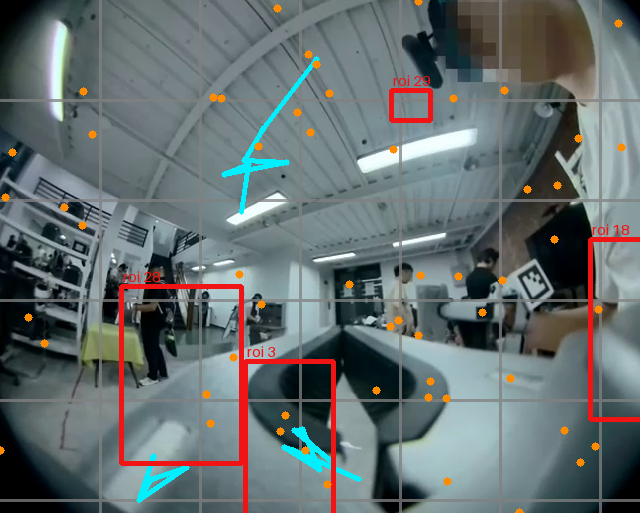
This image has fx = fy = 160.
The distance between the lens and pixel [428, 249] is 4.50 meters.
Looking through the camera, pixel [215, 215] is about 3.16 meters away.
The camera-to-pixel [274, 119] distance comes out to 1.39 meters.
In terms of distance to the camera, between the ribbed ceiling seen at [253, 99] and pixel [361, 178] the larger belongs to pixel [361, 178].
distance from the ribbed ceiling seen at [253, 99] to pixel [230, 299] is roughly 5.63 meters
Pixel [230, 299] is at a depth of 5.32 meters.
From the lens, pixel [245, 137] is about 1.57 meters away.
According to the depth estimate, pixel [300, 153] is 1.84 meters from the camera.
